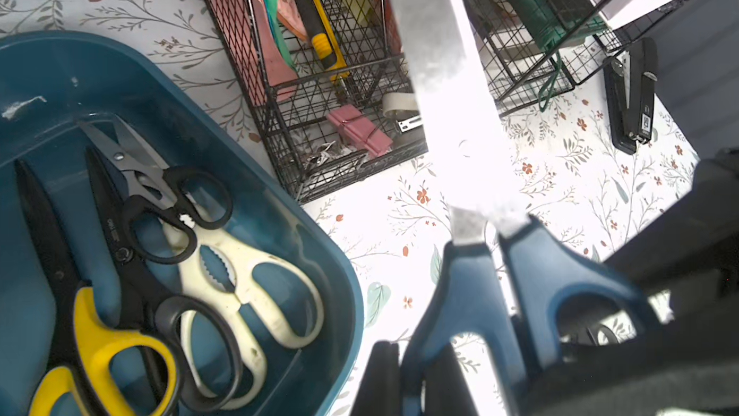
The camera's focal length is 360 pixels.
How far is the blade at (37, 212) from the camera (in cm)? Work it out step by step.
Physical span: about 9.0 cm
Edge pixels: (18, 160), (71, 299)
Span in the image = sqrt((71 - 18)^2 + (299 - 160)^2) = 149 px
Distance = focal length * physical span / span in the image = 360 * 9.0 / 149 = 21.7 cm
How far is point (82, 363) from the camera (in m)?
0.183
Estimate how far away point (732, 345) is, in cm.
6.3
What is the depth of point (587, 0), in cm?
26.4
